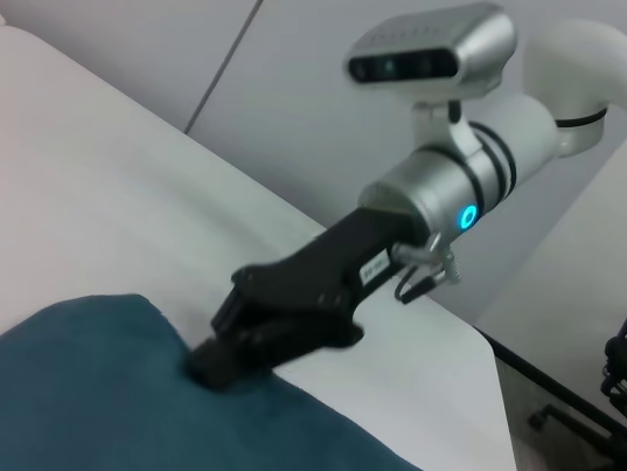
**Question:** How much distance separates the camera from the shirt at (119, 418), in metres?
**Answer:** ~0.321 metres

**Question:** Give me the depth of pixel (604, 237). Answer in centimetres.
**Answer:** ~257.9 centimetres

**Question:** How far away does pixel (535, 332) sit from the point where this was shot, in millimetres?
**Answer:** ~2771 millimetres

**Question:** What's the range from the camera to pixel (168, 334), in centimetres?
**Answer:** ~39.0 centimetres

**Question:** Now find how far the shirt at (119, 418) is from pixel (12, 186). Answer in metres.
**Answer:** ~0.214 metres

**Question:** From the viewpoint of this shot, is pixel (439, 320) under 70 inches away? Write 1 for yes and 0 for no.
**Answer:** 1

